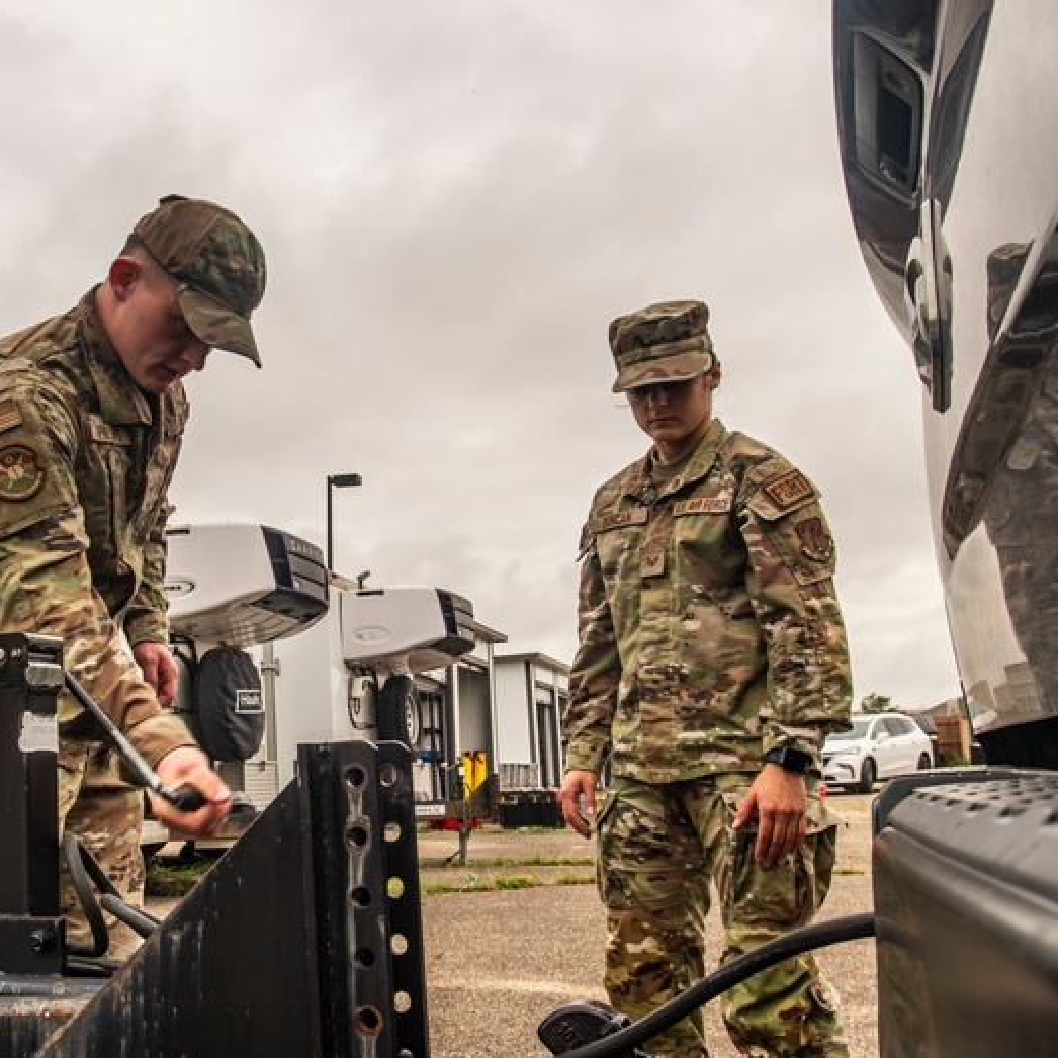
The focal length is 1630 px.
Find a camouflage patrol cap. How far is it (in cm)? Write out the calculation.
Position in the image: (209, 268)
Edges: (166, 197), (257, 363)
Size in pixels = √((257 − 166)² + (363 − 197)²) = 189 px
Actual size ≈ 26.7 cm
Distance from the camera = focal length × actual size ÷ size in pixels = 1630 × 26.7 ÷ 189 = 230.3 cm
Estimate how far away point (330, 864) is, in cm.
134.0
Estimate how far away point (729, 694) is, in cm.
266.7
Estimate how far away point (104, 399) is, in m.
2.379
